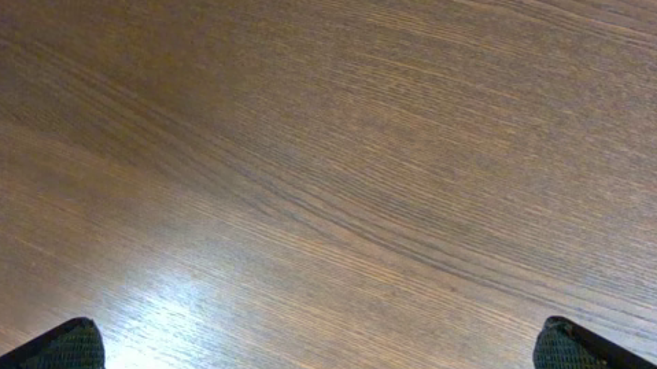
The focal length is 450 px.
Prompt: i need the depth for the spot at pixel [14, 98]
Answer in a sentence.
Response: The distance between the lens and the spot at pixel [14, 98] is 35.3 cm.

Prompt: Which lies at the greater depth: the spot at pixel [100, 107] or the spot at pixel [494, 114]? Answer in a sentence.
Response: Of the spot at pixel [100, 107] and the spot at pixel [494, 114], the more remote from the camera is the spot at pixel [100, 107].

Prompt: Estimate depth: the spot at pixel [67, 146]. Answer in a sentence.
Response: The camera's distance to the spot at pixel [67, 146] comes out to 34.8 cm.

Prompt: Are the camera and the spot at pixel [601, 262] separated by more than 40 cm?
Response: no

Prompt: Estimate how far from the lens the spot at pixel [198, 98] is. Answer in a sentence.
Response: In camera coordinates, the spot at pixel [198, 98] has a depth of 31.6 cm.

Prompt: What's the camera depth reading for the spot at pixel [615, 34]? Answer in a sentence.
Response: The spot at pixel [615, 34] sits 25.2 cm from the camera.

